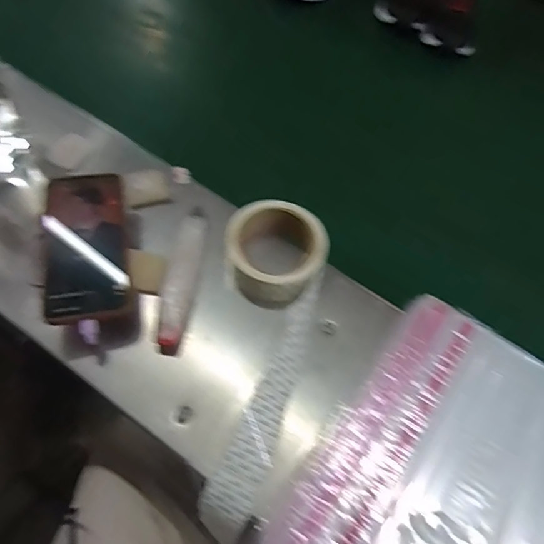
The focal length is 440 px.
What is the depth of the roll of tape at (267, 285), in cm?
44.9
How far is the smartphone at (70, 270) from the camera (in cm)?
41.8
